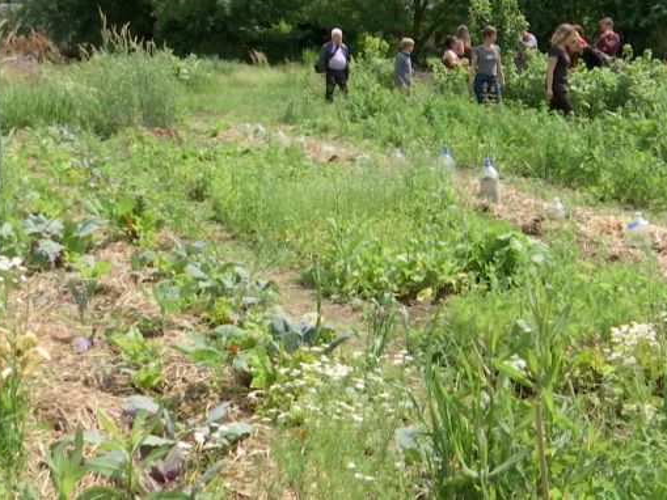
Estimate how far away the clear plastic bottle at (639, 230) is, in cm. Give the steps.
Edge pixels: (637, 213), (637, 247)
Physical span ≈ 21.5 cm
Apparent span = 247 − 213 = 34 px
Focal length ≈ 850 px
Distance from the camera = focal length × physical span ÷ apparent span = 850 × 21.5 ÷ 34 = 537.5 cm
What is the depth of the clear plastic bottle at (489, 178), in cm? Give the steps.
Edge pixels: (489, 158), (489, 203)
Physical span ≈ 34.2 cm
Apparent span = 203 − 158 = 45 px
Distance from the camera = focal length × physical span ÷ apparent span = 850 × 34.2 ÷ 45 = 646.0 cm
